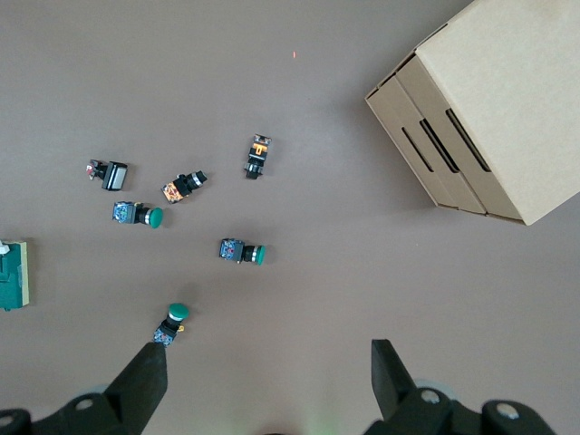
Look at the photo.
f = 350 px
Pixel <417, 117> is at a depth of 48.3 centimeters.
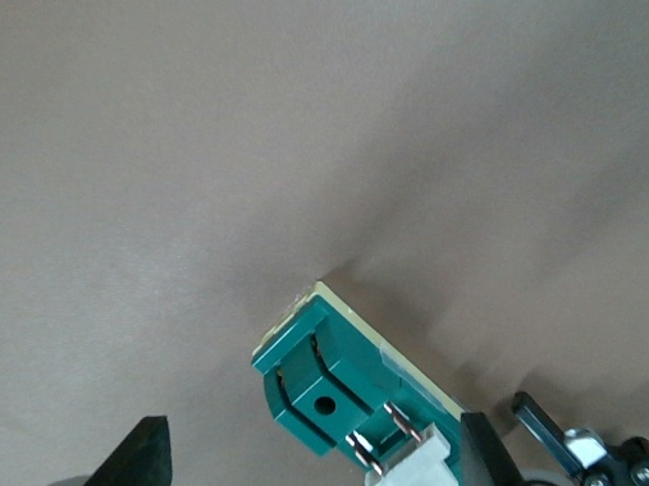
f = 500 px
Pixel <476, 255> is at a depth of 22.1 centimeters.
